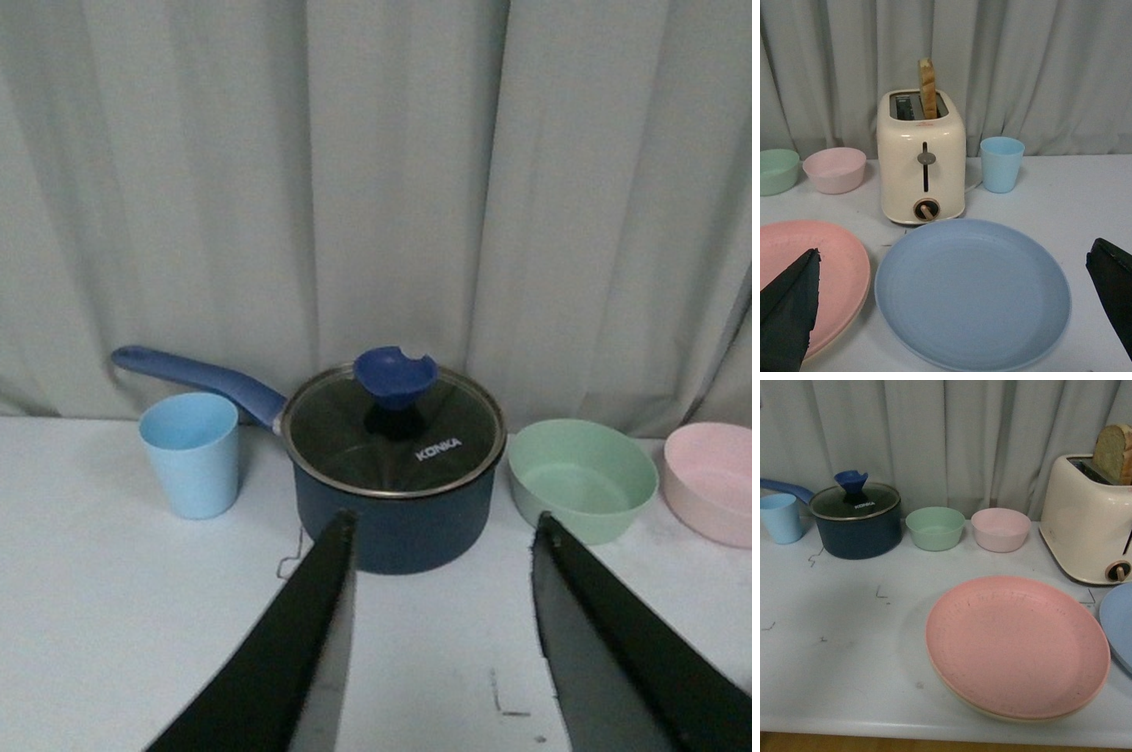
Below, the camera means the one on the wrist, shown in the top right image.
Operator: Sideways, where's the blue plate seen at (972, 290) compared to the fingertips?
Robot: 64 millimetres to the right.
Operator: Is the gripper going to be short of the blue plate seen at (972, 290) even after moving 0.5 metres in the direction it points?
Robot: No.
